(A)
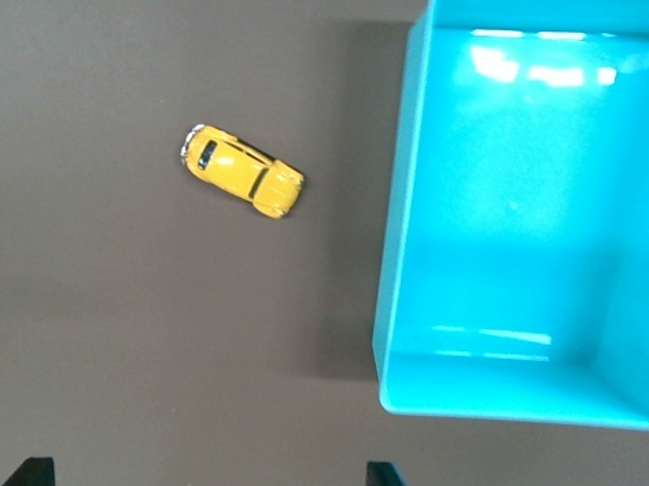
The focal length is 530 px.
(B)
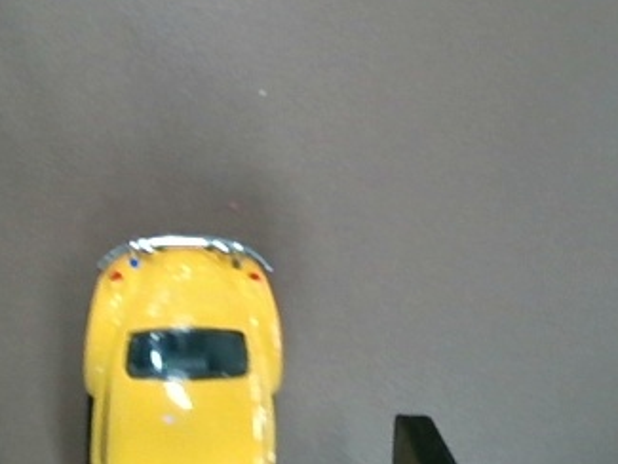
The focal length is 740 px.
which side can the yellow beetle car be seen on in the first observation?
Left.
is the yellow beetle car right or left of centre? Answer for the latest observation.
Left.
